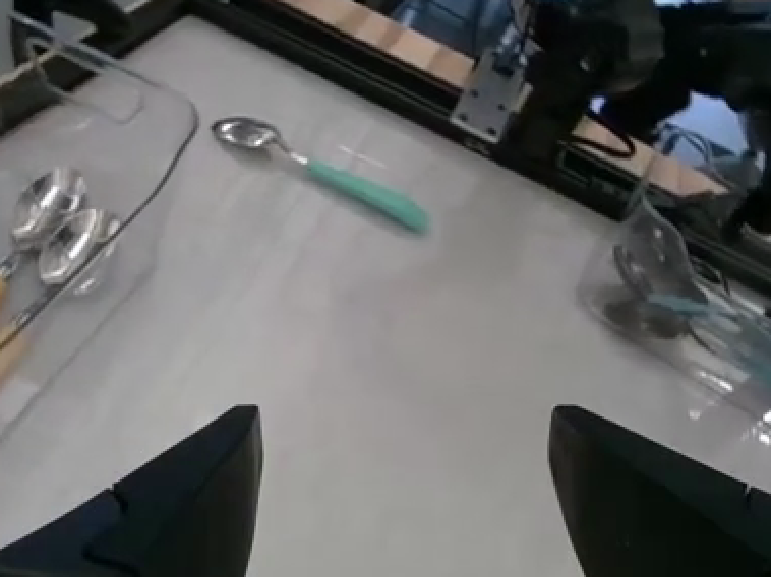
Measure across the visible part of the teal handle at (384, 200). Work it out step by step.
True size: about 11.2 cm
Edges: (310, 162), (428, 223)
Size in pixels = sqrt((428 - 310)^2 + (223 - 162)^2) = 133 px
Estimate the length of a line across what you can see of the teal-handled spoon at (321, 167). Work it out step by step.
True size: about 19.6 cm
Edges: (219, 120), (429, 218)
Size in pixels = sqrt((429 - 219)^2 + (218 - 120)^2) = 232 px
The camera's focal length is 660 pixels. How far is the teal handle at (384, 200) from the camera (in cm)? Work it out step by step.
Distance from the camera = focal length * true size / size in pixels = 660 * 11.2 / 133 = 55.6 cm
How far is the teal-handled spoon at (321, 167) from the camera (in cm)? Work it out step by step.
Distance from the camera = focal length * true size / size in pixels = 660 * 19.6 / 232 = 55.8 cm
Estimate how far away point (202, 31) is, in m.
0.646
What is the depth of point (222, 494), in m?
0.082
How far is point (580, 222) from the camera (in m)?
0.630
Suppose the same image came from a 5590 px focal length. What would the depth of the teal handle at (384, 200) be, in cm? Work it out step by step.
Distance from the camera = focal length * true size / size in pixels = 5590 * 11.2 / 133 = 470.7 cm
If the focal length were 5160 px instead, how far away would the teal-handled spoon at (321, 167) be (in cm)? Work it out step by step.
Distance from the camera = focal length * true size / size in pixels = 5160 * 19.6 / 232 = 435.9 cm
